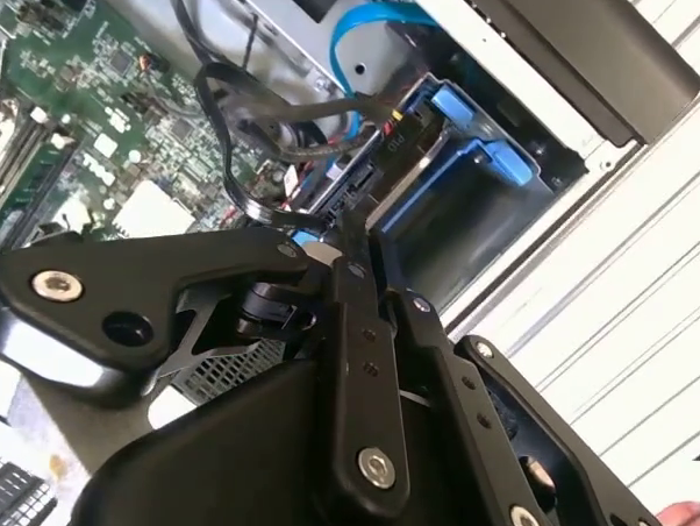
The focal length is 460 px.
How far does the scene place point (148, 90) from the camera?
0.310m

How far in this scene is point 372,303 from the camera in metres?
0.113

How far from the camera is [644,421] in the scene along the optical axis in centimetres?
36.8

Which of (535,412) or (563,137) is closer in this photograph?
(535,412)

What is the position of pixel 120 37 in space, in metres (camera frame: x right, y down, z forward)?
(-0.154, -0.151, 0.304)

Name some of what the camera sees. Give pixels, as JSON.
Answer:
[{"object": "dark wire connector", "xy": [358, 178]}, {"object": "blue data cable", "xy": [363, 15]}]

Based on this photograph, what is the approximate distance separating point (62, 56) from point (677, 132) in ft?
1.389

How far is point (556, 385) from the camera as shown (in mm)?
367

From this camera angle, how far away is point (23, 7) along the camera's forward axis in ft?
0.984

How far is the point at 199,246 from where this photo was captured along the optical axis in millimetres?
98

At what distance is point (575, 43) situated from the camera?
15.1 cm

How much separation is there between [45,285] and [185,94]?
27.3 cm

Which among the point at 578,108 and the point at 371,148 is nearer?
the point at 578,108

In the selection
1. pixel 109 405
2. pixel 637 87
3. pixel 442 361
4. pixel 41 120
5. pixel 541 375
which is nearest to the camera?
pixel 109 405

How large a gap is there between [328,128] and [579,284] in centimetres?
21.8

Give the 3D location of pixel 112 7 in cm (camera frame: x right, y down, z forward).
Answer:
(-16.1, -17.3, 30.6)

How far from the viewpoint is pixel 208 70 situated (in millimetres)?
308

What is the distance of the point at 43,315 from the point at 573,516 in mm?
96
